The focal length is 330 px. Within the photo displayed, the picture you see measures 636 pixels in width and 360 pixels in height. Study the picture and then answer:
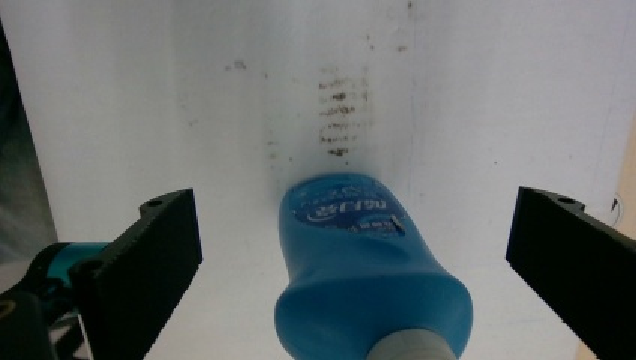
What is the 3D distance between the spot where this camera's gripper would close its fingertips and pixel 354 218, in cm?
8.7

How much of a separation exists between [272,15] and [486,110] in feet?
0.623

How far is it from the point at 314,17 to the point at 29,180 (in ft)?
0.856

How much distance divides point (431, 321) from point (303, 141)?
17.9 centimetres

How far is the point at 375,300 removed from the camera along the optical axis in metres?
0.124

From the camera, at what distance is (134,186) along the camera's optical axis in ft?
0.878

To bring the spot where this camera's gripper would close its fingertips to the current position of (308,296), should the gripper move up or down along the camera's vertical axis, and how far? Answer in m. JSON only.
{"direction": "down", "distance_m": 0.042}

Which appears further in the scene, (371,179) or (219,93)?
(371,179)

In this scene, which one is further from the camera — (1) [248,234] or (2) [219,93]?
(1) [248,234]

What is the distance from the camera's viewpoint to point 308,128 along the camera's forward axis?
26.6 cm

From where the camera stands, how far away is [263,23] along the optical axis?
0.794 ft

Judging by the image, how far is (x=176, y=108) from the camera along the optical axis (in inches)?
9.99

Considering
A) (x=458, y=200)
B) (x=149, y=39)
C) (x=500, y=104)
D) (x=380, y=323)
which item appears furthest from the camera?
(x=458, y=200)

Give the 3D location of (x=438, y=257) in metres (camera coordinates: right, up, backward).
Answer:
(0.115, -0.074, -0.308)

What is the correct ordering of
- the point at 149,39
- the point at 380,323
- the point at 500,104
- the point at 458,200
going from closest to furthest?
the point at 380,323
the point at 149,39
the point at 500,104
the point at 458,200

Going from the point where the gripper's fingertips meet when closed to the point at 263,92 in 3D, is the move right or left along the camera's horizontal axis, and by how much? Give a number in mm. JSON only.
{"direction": "left", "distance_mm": 51}

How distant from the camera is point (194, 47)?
9.56 inches

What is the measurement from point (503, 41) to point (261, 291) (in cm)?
29.8

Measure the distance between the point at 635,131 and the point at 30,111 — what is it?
50.1 centimetres

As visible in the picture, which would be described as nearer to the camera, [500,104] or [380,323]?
[380,323]

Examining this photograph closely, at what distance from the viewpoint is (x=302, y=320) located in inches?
5.25

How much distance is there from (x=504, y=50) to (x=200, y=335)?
369 mm

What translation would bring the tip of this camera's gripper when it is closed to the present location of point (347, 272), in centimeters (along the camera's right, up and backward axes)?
(0.4, -3.3, -2.6)

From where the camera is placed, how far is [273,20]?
0.794 ft

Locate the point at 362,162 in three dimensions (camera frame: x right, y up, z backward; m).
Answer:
(0.038, 0.014, -0.277)

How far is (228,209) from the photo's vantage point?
0.279 meters

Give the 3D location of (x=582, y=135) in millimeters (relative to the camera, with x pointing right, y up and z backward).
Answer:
(234, 38, -285)
